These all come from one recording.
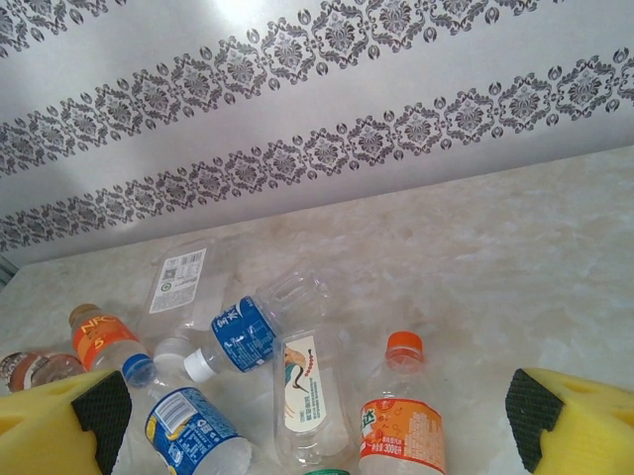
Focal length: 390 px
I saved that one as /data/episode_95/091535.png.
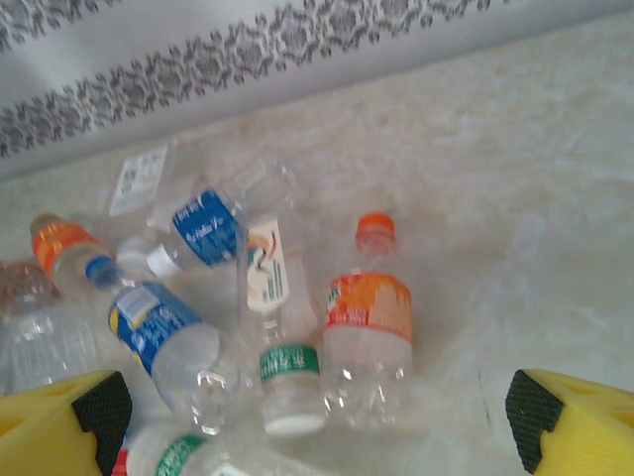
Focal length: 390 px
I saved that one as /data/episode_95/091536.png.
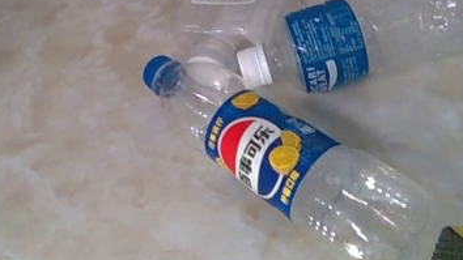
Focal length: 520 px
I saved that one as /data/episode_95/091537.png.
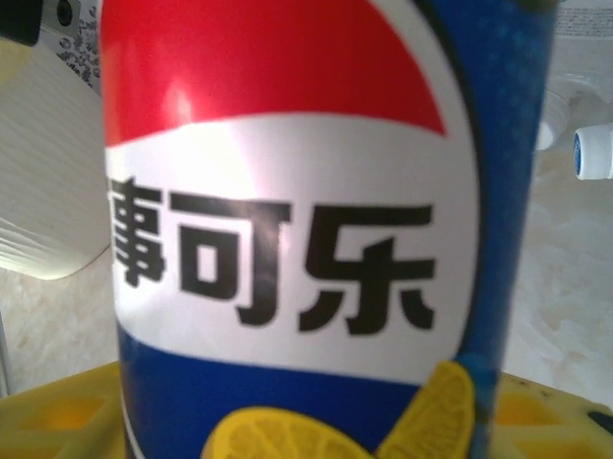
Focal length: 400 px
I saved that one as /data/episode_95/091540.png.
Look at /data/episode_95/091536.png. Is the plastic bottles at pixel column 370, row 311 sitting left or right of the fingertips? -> right
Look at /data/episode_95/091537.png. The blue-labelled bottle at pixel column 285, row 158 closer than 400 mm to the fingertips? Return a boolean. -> True
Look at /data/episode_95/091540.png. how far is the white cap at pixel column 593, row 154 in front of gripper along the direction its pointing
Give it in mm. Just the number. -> 139
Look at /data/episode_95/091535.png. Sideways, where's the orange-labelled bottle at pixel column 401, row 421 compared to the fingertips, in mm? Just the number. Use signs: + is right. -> 57
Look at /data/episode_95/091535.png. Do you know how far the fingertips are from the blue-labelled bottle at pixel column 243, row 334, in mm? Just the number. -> 282
